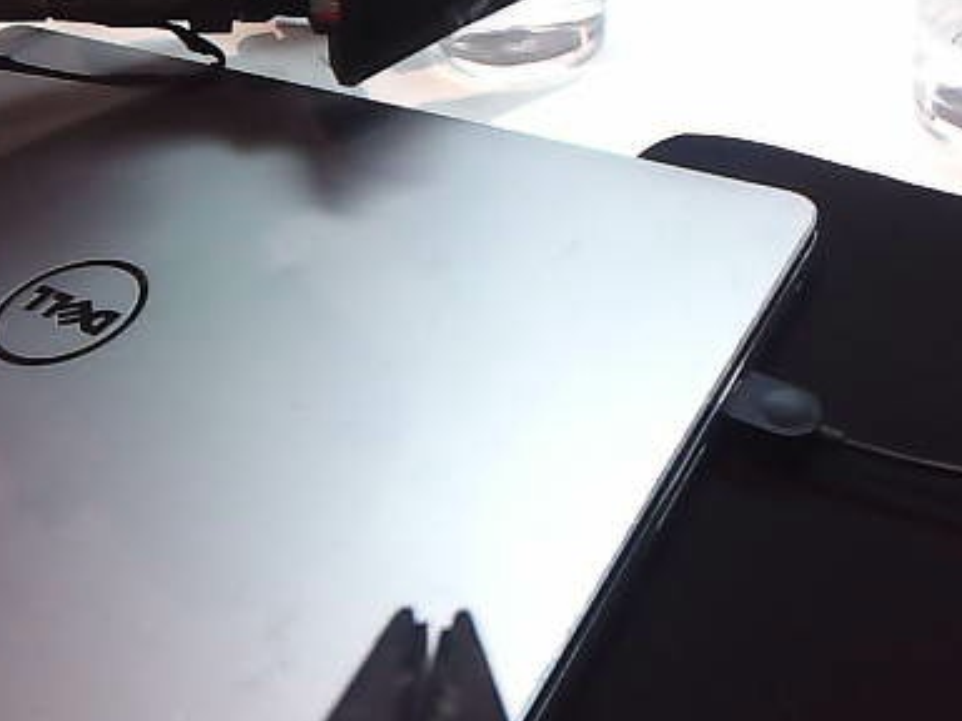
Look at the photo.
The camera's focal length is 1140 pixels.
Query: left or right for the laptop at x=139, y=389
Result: left
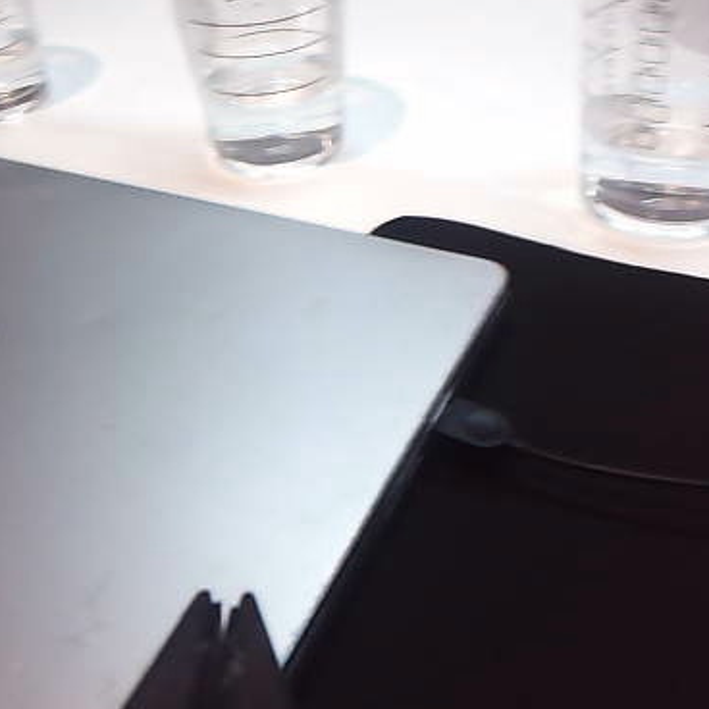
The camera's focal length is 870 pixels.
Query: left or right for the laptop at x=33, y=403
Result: left
